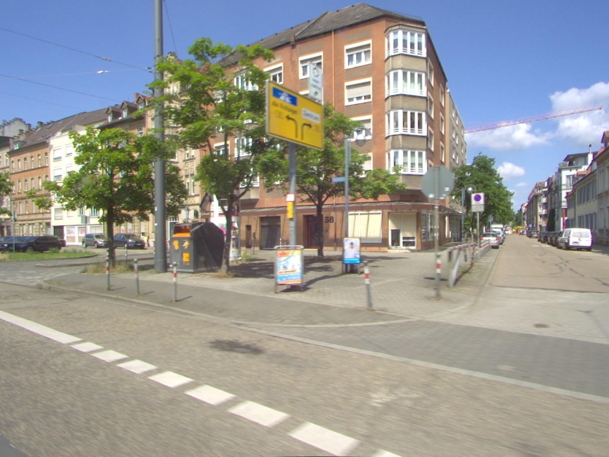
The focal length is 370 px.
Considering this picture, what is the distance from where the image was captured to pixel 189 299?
29.5 ft

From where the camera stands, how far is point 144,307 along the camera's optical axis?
8551 millimetres

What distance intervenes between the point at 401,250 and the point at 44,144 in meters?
57.2

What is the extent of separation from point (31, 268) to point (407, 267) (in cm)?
1812

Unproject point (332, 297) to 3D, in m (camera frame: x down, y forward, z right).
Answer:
(1.59, 8.91, 0.68)

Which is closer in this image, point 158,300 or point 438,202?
point 158,300

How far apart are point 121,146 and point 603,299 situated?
1648cm

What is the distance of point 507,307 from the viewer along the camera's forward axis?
303 inches

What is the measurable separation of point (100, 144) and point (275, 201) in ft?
59.1

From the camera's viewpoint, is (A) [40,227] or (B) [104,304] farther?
(A) [40,227]

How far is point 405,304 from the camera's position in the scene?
8.04 meters

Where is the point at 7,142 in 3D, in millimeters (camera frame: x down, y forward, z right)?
(-14612, 68275, -52369)

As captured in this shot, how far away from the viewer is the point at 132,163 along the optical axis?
52.3 ft

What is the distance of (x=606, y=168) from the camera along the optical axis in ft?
110

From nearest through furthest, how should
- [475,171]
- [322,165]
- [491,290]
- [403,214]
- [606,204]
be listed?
[491,290] → [322,165] → [403,214] → [606,204] → [475,171]

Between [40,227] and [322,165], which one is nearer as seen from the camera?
[322,165]

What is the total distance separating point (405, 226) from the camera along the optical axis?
1092 inches

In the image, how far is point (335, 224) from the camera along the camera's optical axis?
28994 mm

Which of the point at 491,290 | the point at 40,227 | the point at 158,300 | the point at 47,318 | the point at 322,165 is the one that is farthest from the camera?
the point at 40,227

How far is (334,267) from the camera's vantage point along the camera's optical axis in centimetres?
1597

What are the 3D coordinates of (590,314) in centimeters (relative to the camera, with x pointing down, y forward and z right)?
(155, 678, 535)

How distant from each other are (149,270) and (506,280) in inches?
525

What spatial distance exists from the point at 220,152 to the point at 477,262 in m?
13.1
